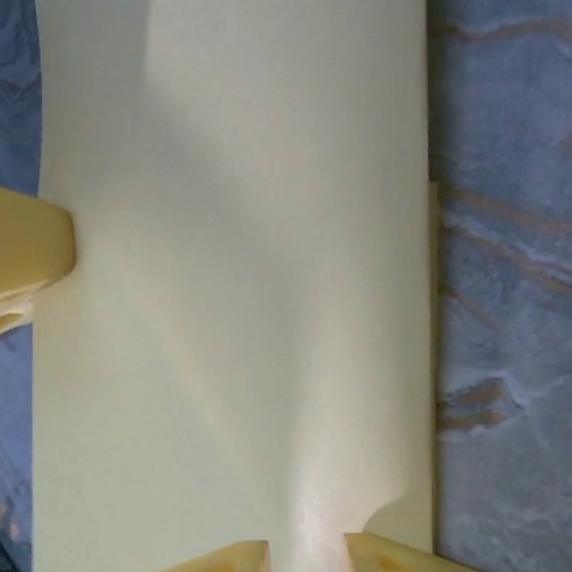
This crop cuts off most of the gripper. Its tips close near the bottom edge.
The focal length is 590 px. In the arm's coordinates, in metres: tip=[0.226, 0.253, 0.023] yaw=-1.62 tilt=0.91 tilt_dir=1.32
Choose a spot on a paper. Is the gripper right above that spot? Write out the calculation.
Paper: at (239, 282)
Spot straight below the gripper: (336, 549)
Offset right in the picture ~ -0.021 m
Offset up in the picture ~ 0.042 m
Picture right, in the arm's axes = (cos(yaw), sin(yaw)) = (cos(-1.62), sin(-1.62)) = (-0.049, -0.999)
Picture up, in the arm's axes = (-sin(yaw), cos(yaw)) = (0.999, -0.049)
Move = offset right * picture right + offset up * picture up = -0.021 * (-0.049, -0.999) + 0.042 * (0.999, -0.049) = (0.043, 0.019) m
New position = tip + move = (0.226, 0.253) + (0.043, 0.019) = (0.269, 0.272) m
Distance to move = sqrt(0.043**2 + 0.019**2) = 0.047 m
Lined up (within 0.02 m)? 0.047 >= 0.02, so no
